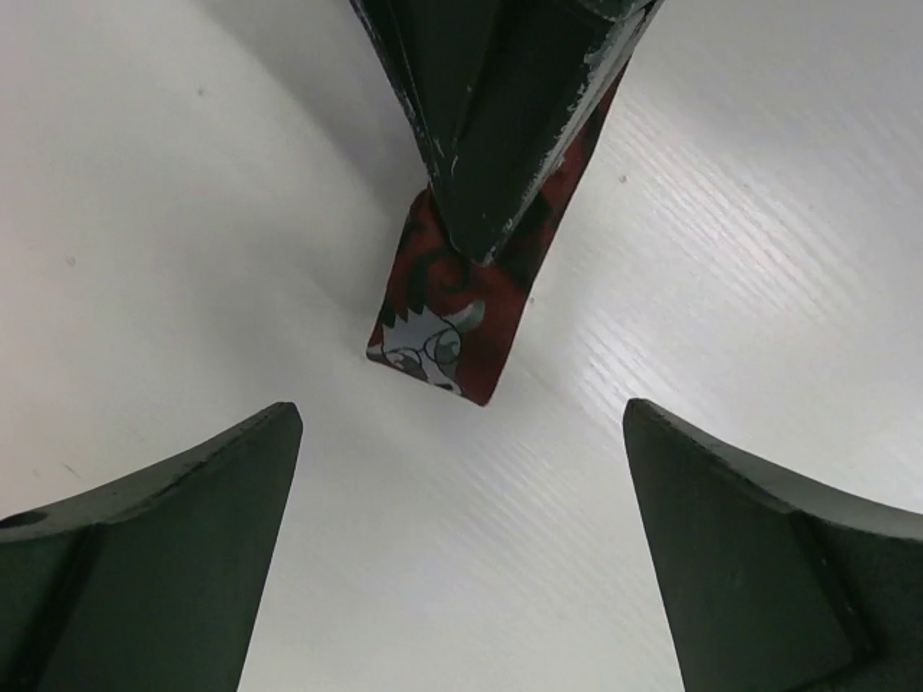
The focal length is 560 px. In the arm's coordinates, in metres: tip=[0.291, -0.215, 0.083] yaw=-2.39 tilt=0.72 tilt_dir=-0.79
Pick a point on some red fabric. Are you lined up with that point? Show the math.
Red fabric: at (450, 316)
Going straight down, the gripper lands at: (457, 387)
Offset right in the image ≈ -0.001 m
Offset up in the image ≈ 0.022 m
Image right, in the arm's axes = (cos(yaw), sin(yaw)) = (cos(-2.39), sin(-2.39)) = (-0.731, -0.683)
Image up, in the arm's axes = (-sin(yaw), cos(yaw)) = (0.683, -0.731)
Move = offset right * image right + offset up * image up = -0.001 * (-0.731, -0.683) + 0.022 * (0.683, -0.731) = (0.016, -0.015) m
Target = tip + move = (0.291, -0.215) + (0.016, -0.015) = (0.307, -0.230) m
Distance to move = sqrt(0.016^2 + (-0.015)^2) = 0.022 m
Lined up (within 0.02 m)? 0.022 >= 0.02, so no
